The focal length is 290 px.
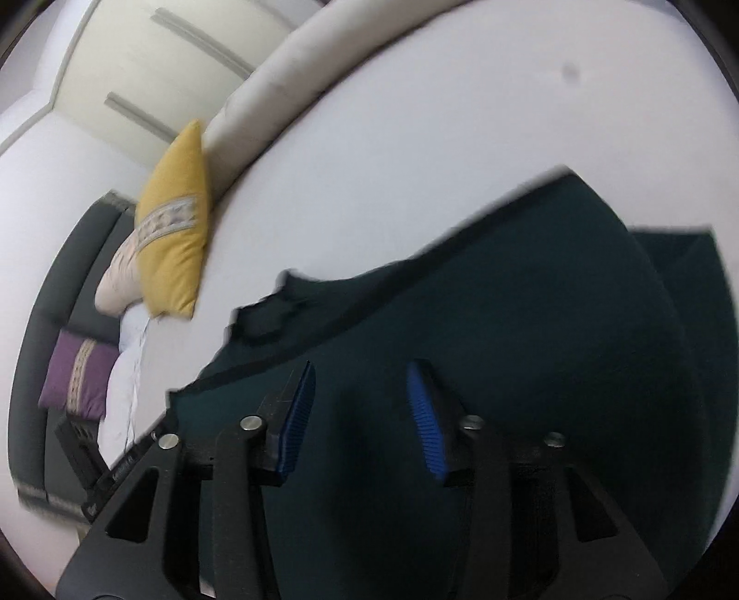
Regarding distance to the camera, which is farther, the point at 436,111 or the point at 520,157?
the point at 436,111

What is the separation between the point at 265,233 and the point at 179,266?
27.4 cm

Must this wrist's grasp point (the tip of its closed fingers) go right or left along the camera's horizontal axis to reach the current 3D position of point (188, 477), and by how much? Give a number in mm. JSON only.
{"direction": "left", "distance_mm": 49}

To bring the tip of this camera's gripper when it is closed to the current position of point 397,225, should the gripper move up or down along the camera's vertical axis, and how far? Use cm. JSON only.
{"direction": "up", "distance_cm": 9.5}

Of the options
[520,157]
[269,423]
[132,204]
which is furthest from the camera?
[132,204]

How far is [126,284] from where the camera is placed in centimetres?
87.3

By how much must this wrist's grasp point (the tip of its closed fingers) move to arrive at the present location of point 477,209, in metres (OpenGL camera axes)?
(0.077, 0.096, -0.047)

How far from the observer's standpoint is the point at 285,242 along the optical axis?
13.89 inches

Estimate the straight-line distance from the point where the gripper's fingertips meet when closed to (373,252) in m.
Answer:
0.127

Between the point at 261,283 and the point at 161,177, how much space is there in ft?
1.562

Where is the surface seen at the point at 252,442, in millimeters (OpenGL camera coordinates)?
(-32, -42, -71)

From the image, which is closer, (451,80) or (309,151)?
(451,80)

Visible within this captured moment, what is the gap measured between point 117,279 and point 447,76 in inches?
51.43

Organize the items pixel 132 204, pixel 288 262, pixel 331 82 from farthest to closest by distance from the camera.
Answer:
pixel 132 204
pixel 331 82
pixel 288 262

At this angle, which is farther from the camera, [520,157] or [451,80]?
[451,80]

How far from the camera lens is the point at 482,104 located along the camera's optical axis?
0.198 meters

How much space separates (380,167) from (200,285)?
0.472m

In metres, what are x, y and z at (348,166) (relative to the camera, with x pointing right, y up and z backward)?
(-0.016, 0.154, -0.310)

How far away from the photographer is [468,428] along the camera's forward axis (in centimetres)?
7.6

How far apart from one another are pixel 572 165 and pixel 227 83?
6.723ft

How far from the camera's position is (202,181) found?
51.8 cm

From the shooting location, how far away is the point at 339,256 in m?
0.262

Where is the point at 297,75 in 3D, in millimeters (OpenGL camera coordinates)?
(-127, 433, -423)

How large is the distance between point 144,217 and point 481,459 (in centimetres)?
81.5

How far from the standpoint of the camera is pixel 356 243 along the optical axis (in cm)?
25.2

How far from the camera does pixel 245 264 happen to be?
0.422m

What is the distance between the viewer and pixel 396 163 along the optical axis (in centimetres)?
25.2
